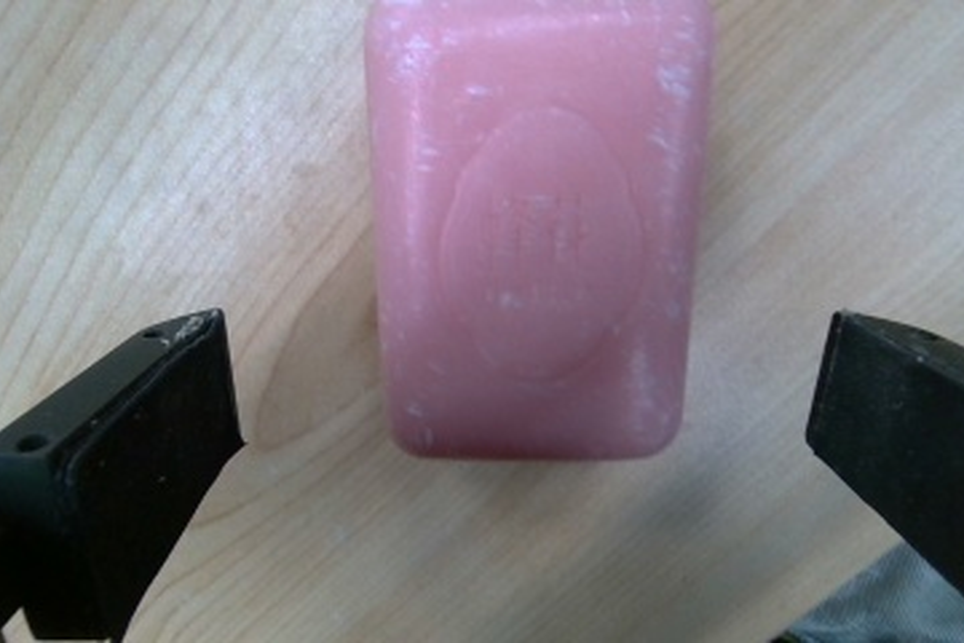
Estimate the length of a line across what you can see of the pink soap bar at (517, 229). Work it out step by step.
Physical size: about 4.9 cm
Edges: (376, 229), (694, 229)
Size in the image = 694 - 376 = 318 px
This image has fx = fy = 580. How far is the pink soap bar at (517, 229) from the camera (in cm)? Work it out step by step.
Distance from the camera = focal length * physical size / size in the image = 580 * 4.9 / 318 = 8.9 cm
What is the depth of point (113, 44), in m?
0.109
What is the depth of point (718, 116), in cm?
11.2
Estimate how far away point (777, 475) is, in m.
0.132
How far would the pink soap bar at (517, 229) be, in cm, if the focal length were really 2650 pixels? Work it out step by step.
Distance from the camera = focal length * physical size / size in the image = 2650 * 4.9 / 318 = 40.8 cm
